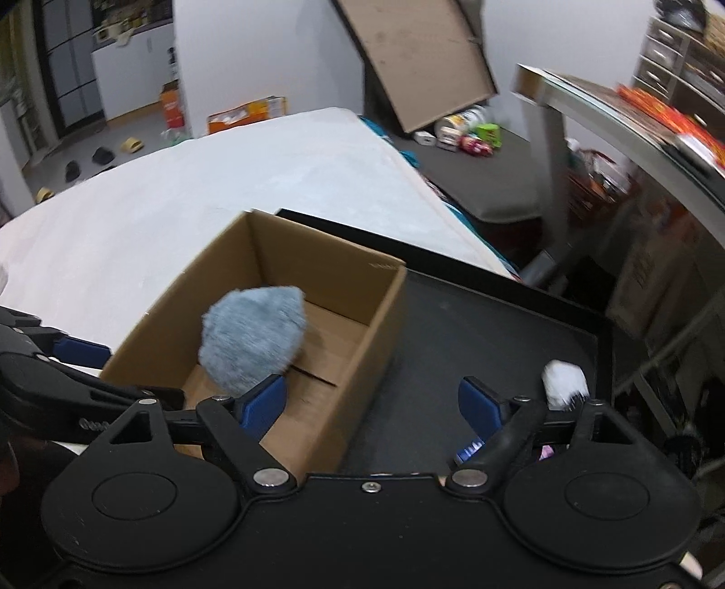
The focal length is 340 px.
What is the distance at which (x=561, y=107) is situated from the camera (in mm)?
276

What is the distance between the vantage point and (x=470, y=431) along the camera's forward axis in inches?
10.57

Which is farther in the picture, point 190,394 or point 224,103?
point 224,103

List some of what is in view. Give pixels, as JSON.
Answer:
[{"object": "box", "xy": [376, 317]}]

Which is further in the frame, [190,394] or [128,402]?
[190,394]

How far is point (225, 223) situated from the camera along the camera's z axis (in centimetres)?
42.2

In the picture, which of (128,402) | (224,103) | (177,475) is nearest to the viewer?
(177,475)

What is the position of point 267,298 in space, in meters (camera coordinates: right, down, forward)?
(-0.078, -0.002, 0.246)

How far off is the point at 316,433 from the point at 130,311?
29.7 cm

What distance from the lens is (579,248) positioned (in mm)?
657

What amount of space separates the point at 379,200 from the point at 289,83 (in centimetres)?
127.5

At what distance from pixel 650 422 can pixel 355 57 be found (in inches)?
72.34

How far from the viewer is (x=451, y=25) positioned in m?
0.630

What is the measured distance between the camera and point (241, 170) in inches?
20.15

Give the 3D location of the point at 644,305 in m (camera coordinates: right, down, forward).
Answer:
(0.499, 0.009, 0.469)

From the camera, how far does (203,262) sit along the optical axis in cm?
25.2

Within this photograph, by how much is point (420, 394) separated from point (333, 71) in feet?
5.282

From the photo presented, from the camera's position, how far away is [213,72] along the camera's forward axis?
1119 millimetres
